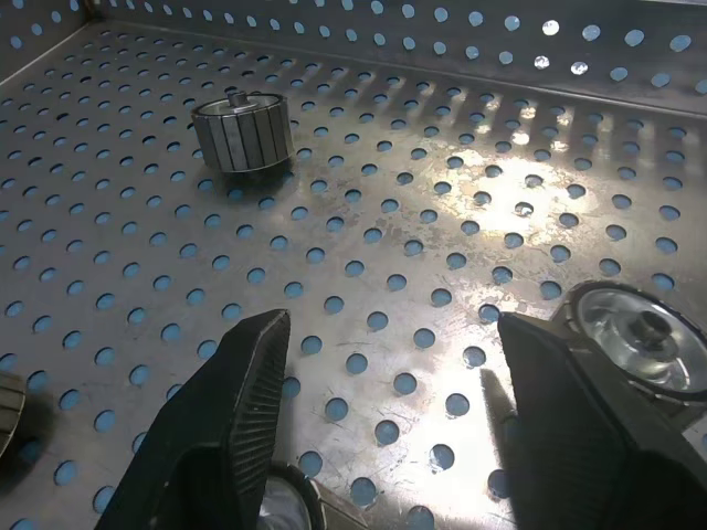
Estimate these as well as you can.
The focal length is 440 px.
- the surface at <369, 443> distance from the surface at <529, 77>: 16.4 centimetres
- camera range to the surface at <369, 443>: 11.2 centimetres
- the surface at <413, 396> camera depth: 11.9 centimetres
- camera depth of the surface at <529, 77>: 18.7 centimetres
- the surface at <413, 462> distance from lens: 10.9 centimetres
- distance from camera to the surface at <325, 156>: 18.1 centimetres
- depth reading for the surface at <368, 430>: 11.4 centimetres
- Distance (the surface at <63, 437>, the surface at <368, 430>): 8.5 centimetres
